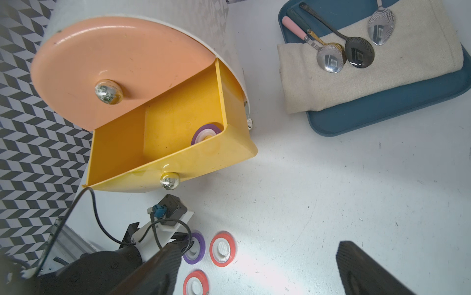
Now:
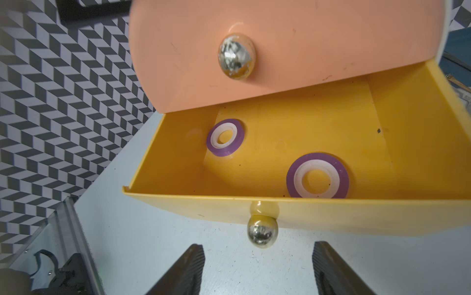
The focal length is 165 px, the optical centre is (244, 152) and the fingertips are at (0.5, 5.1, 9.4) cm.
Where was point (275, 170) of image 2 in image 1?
[189, 141]
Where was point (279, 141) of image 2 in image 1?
[187, 122]
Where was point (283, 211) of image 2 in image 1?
[176, 164]
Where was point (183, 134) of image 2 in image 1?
[120, 137]
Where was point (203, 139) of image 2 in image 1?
[140, 133]
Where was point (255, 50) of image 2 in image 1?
[118, 84]
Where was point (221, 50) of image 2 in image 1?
[95, 92]
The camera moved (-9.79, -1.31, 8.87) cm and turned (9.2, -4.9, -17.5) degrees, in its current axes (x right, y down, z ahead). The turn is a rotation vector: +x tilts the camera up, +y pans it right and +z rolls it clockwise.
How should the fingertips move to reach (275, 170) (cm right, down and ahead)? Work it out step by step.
Same point in image 1: (189, 141)
Lens distortion: small
Corrected for the turn = (189, 141) rotated by (-9.2, 4.9, 17.5) degrees = (206, 154)
Disparity in x = 206 - 275 = -69 px
Pixels from centre = 206 - 244 = -38 px
Depth = (focal length × move right - pixels from centre × move ahead) / disparity = (165 × (-9.79) - (-38) × 8.87) / (-69) = (-1615.35 - (-337.06)) / (-69) = -1278.29 / (-69) = 18.5 cm
Right of the camera ≈ 3.5 cm
Down from the camera ≈ 1.8 cm
Offset = (right, down, depth) - fingertips = (3.5, 1.8, 18.5) - (0.5, 5.1, 9.4) = (3.0, -3.3, 9.1) cm
Would closing now pinch that exact spot? no
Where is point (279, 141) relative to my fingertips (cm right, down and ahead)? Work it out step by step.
Same point in image 1: (187, 122)
Lens distortion: small
Corrected for the turn = (187, 122) rotated by (-9.2, 4.9, 17.5) degrees = (210, 136)
Disparity in x = 210 - 279 = -69 px
Pixels from centre = 210 - 244 = -34 px
Depth = (focal length × move right - pixels from centre × move ahead) / disparity = (165 × (-9.79) - (-34) × 8.87) / (-69) = (-1615.35 - (-301.58)) / (-69) = -1313.77 / (-69) = 19.0 cm
Right of the camera = (x - centre x) × depth / focal length = (279 - 244) × 19.0 / 165 = 4.0 cm
Down from the camera = (y - centre y) × depth / focal length = (141 - 152) × 19.0 / 165 = -1.3 cm
Offset = (right, down, depth) - fingertips = (4.0, -1.3, 19.0) - (0.5, 5.1, 9.4) = (3.5, -6.4, 9.6) cm
Would closing now pinch that exact spot? no
